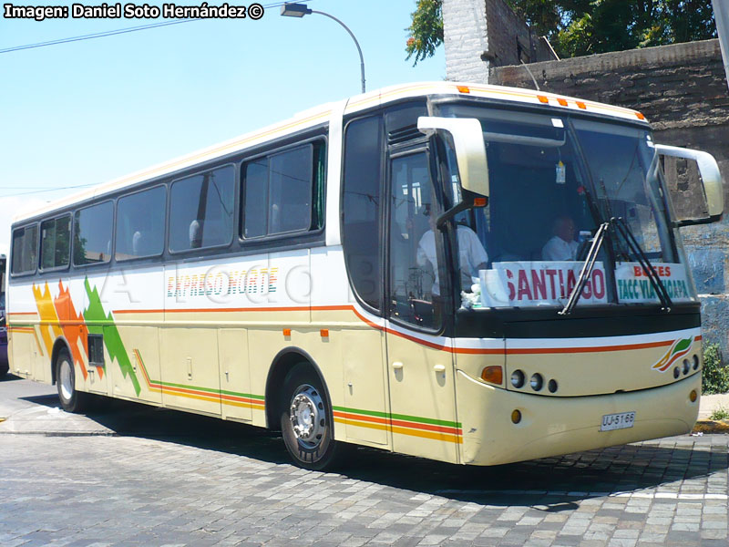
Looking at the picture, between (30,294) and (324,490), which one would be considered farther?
(30,294)

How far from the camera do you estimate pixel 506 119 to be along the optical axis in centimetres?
727

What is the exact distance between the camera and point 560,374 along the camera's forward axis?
22.5 ft

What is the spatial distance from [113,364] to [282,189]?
4.93 metres

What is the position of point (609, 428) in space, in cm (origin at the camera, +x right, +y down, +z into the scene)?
(189, 120, 708)

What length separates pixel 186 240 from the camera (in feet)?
35.0

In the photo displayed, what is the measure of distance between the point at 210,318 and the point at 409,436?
11.9 ft

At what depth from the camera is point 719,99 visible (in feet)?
45.1

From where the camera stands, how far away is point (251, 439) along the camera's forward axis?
11.2 metres

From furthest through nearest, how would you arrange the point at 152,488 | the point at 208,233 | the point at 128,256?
the point at 128,256, the point at 208,233, the point at 152,488

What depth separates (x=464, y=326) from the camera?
671cm

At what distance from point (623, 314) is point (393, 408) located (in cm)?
198

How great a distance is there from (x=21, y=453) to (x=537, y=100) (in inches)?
283

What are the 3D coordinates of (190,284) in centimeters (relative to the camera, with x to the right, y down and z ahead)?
(-199, 13, 1050)

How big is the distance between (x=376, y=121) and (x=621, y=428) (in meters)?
3.20

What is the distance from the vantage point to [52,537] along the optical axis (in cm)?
640

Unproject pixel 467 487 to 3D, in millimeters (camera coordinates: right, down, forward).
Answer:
(841, 1753, 7508)

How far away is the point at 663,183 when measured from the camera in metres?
8.12

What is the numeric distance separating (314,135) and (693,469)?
447 centimetres

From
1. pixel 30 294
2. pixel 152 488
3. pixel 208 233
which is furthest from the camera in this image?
pixel 30 294

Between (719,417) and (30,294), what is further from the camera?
(30,294)

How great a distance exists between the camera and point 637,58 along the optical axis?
14.3 m

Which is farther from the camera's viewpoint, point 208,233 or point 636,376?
point 208,233
